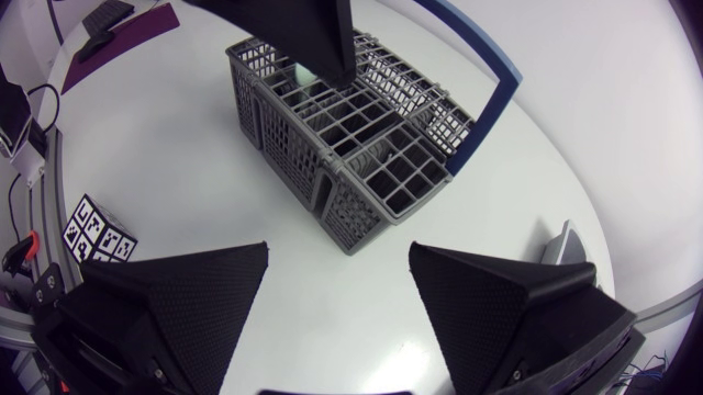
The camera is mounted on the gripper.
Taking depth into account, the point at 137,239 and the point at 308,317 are 0.204 m apart.
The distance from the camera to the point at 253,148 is 0.286 m.
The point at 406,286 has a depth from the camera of 0.245 m.
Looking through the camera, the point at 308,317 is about 0.213 m away.
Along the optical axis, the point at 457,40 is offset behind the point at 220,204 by 0.294 m.
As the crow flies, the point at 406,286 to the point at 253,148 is 0.237 m.
